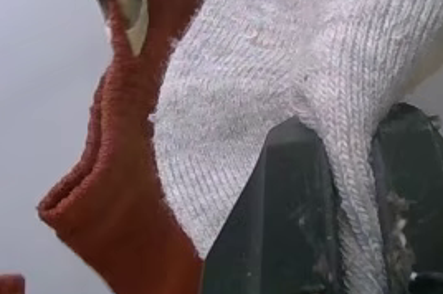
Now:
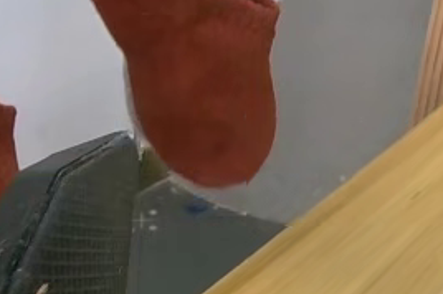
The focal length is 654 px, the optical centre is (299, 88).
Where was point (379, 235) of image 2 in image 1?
out of view
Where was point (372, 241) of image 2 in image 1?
out of view
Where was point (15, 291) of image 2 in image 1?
on the gripper
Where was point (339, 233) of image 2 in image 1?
out of view
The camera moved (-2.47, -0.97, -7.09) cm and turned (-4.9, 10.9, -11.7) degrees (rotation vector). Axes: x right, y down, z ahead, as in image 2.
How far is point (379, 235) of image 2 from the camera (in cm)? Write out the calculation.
Same point in image 1: out of view, so can't triangulate
Estimated depth ~ 39.3 cm
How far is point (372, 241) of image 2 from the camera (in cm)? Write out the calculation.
Same point in image 1: out of view, so can't triangulate
Estimated depth ~ 38.7 cm
